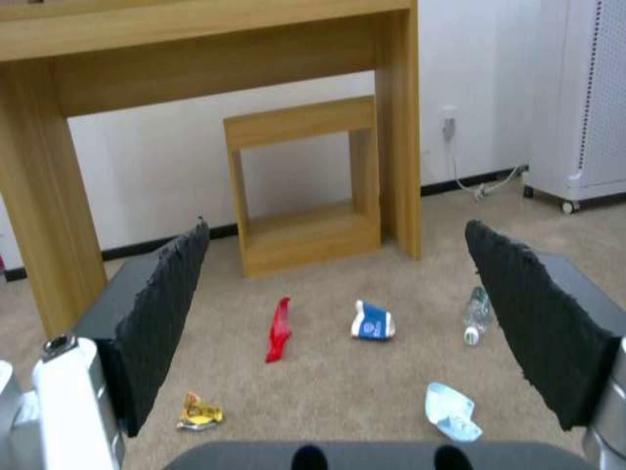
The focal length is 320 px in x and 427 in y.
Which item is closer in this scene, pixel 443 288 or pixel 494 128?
pixel 443 288

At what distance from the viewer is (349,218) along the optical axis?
4.651 feet

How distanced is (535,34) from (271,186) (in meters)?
1.604

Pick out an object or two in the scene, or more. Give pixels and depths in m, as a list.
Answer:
- blue-white carton [372, 320]: 0.858 m
- bottle [476, 314]: 0.826 m
- red wrapper [280, 328]: 0.917 m
- yellow wrapper [199, 412]: 0.701 m

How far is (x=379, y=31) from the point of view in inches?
49.61

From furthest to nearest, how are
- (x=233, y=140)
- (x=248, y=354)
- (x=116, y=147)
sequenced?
1. (x=116, y=147)
2. (x=233, y=140)
3. (x=248, y=354)

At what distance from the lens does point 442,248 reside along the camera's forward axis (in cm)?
124.6

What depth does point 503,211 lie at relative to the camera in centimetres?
149.5

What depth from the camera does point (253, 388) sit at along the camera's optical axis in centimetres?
76.9

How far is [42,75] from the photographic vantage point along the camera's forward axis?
3.686 feet

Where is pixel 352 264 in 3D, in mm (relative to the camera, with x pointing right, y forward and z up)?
(155, 1241, -87)

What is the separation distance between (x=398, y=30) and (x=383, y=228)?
64.5 cm

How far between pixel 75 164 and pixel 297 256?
948mm

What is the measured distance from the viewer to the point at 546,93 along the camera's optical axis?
1.398m

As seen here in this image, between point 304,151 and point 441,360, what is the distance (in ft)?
3.701

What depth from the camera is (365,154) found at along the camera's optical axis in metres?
1.329

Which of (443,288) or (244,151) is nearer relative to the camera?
(443,288)

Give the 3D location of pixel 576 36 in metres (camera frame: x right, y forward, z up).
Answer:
(1.056, 1.234, 0.596)
